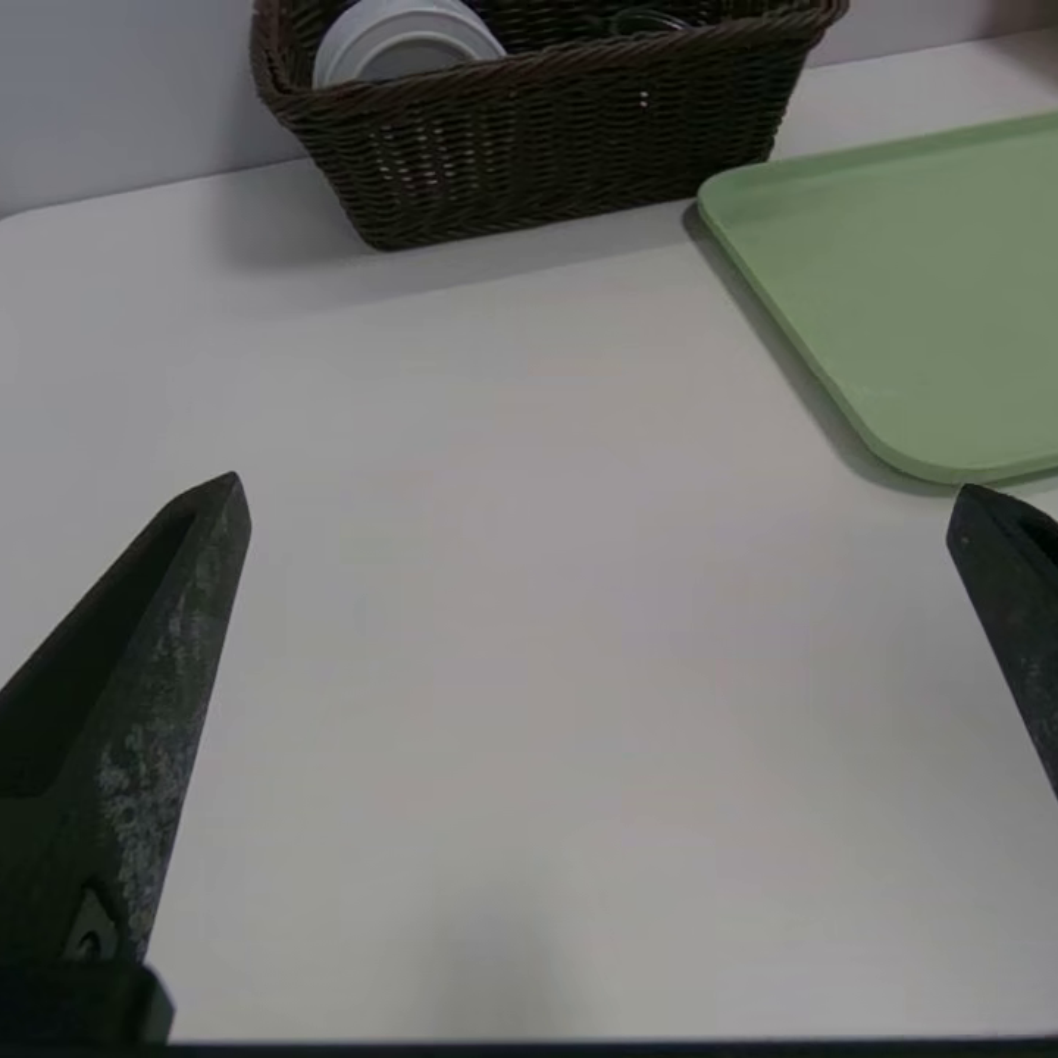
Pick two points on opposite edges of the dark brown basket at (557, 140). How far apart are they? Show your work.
Real size ≈ 25.6 cm
Edge pixels: (281, 125), (779, 125)
Size in the image = 779 − 281 = 498 px
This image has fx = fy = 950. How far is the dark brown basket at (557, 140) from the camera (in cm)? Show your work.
Distance from the camera = focal length × real size ÷ size in the image = 950 × 25.6 ÷ 498 = 48.8 cm
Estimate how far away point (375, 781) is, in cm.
28.2
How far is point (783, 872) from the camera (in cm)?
24.7
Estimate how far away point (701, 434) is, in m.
0.379
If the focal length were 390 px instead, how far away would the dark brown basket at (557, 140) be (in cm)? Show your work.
Distance from the camera = focal length × real size ÷ size in the image = 390 × 25.6 ÷ 498 = 20.0 cm
